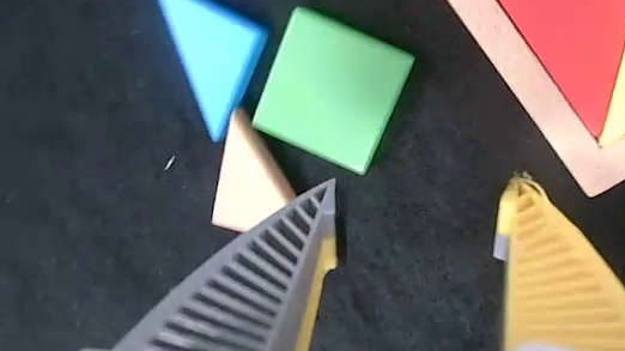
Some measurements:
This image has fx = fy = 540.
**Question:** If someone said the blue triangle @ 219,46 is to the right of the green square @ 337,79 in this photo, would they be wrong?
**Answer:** yes

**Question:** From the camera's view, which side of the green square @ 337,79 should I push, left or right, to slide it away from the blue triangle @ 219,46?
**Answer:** left

